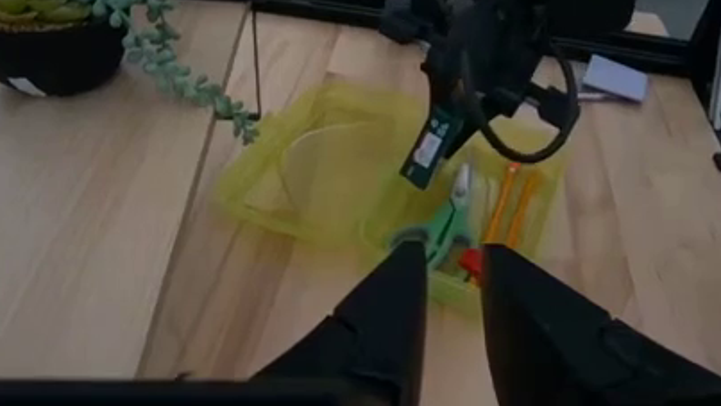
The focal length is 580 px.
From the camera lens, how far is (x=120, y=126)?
14.64 inches

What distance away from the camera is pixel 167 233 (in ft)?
1.025

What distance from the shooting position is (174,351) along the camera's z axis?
432 millimetres

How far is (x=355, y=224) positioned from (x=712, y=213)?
368 mm

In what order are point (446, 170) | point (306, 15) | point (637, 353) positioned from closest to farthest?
point (637, 353), point (446, 170), point (306, 15)

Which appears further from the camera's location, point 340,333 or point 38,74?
point 38,74

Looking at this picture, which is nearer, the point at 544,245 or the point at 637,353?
the point at 637,353

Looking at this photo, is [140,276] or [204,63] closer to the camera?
[140,276]

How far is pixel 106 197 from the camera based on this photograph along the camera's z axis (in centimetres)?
32.9

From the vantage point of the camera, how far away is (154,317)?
0.280 meters

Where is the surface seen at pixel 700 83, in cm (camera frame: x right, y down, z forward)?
(45.3, -15.9, 72.6)

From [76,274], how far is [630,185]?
517mm

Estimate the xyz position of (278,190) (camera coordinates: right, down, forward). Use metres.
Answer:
(-0.075, -0.012, 0.549)

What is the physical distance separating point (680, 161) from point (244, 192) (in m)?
0.473

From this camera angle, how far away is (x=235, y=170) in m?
0.559

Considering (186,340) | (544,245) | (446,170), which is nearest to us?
(186,340)

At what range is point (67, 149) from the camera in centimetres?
35.4

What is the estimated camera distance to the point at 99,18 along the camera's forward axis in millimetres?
358

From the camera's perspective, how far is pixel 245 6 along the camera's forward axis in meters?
0.493

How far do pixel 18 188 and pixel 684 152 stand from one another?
0.634 metres

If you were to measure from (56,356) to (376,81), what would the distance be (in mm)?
503

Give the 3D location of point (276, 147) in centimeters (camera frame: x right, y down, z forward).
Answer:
(-8.3, -5.6, 58.7)

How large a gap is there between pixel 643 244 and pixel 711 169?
169 mm
